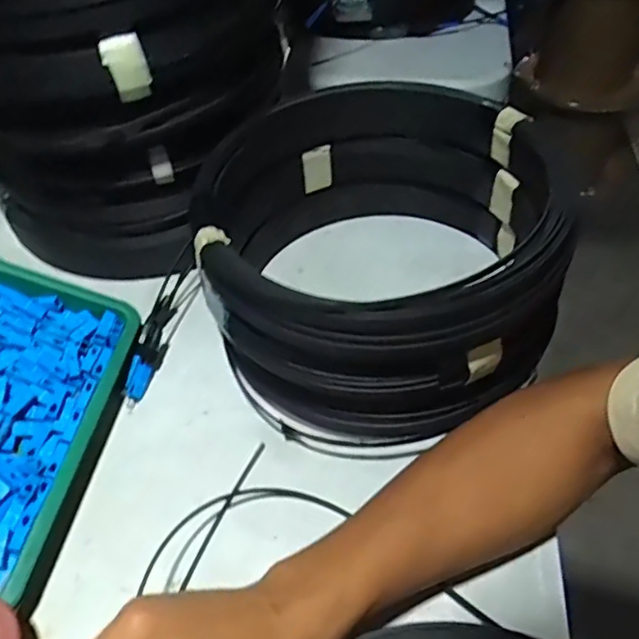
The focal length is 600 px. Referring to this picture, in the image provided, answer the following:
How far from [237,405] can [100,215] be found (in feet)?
0.665

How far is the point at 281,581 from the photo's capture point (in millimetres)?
298

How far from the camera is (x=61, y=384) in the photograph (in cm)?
44.0

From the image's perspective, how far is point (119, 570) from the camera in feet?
1.217

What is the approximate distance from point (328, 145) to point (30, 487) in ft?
1.134

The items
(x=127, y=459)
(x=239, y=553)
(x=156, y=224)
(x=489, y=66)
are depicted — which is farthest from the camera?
(x=489, y=66)

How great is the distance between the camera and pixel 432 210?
22.13 inches

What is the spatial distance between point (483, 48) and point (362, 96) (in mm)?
519

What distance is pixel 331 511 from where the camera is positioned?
385 millimetres

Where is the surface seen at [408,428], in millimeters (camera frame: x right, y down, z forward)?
(60, 73, 405)

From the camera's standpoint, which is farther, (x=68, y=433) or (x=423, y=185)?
(x=423, y=185)

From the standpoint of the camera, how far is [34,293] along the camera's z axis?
0.469 m

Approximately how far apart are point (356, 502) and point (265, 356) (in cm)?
11.0

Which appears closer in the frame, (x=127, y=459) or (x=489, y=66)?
(x=127, y=459)

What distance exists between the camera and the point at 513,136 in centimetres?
45.0

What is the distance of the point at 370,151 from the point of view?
533mm

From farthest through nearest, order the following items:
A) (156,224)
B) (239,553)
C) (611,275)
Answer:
(611,275), (156,224), (239,553)

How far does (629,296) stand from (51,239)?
62.27 inches

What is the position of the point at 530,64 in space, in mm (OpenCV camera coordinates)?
(541, -654, 1542)

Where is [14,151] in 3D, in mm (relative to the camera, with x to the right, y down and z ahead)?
(-234, -129, 461)

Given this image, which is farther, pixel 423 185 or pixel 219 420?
pixel 423 185

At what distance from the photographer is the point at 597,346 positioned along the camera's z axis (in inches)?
49.96

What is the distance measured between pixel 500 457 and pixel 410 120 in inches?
11.64
